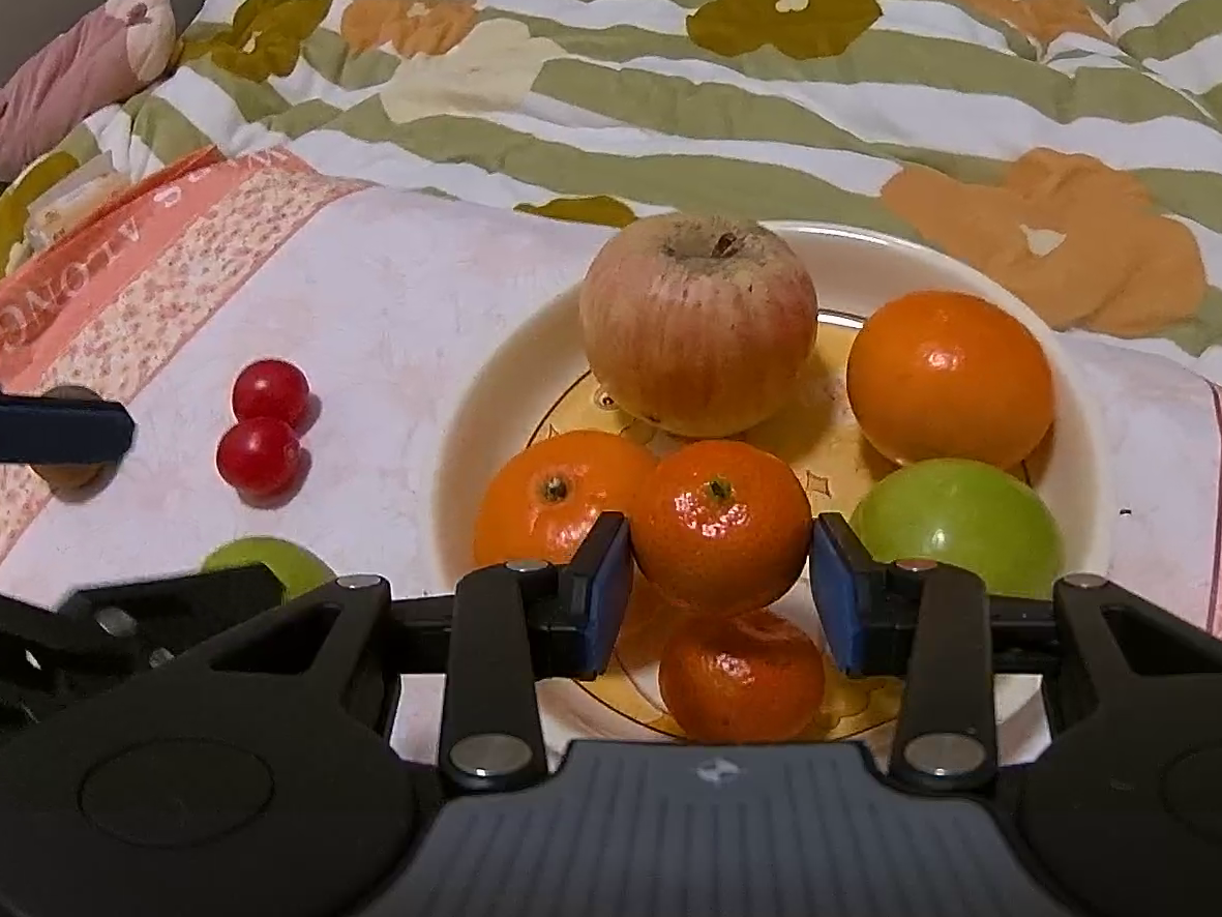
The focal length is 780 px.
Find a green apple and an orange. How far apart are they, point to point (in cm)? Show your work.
Green apple: pixel (959, 512), depth ≈ 16.3 cm
Orange: pixel (948, 377), depth ≈ 19.9 cm
Difference in the image plane ≈ 3.0 cm
Depth difference = 19.9 − 16.3 = 3.6 cm
Straight-line distance = √(difference in the image plane² + depth difference²) = √(3.0² + 3.6²) = 4.7 cm
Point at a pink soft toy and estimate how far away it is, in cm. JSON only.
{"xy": [120, 45], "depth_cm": 80.8}
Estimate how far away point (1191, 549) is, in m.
0.202
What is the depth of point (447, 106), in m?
0.849
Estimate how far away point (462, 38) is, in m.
0.953
